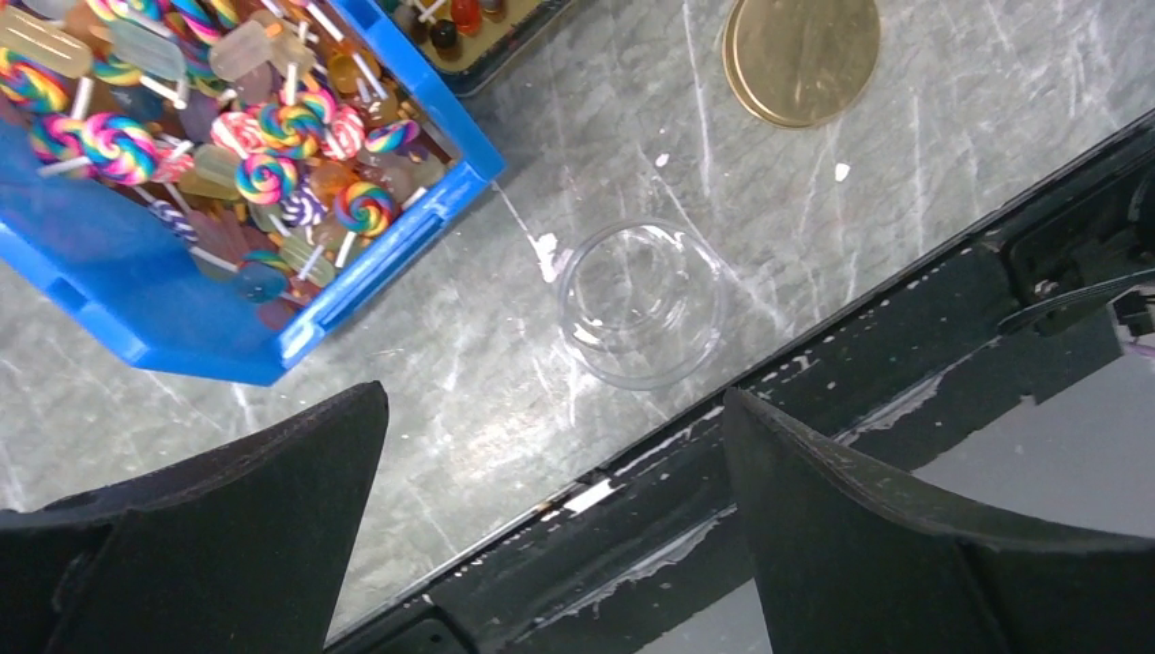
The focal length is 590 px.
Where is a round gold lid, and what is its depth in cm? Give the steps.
Position in the image: (800, 44)
Edge pixels: (725, 64), (875, 64)
Size in pixels = 875 - 725 = 150 px
Physical size: about 8.2 cm
Distance from the camera = focal length * physical size / size in pixels = 590 * 8.2 / 150 = 32.3 cm
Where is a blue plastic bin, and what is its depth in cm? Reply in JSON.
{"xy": [86, 241], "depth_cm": 21.9}
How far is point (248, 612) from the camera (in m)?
0.09
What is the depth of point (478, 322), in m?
0.33
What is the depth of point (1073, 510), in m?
0.40
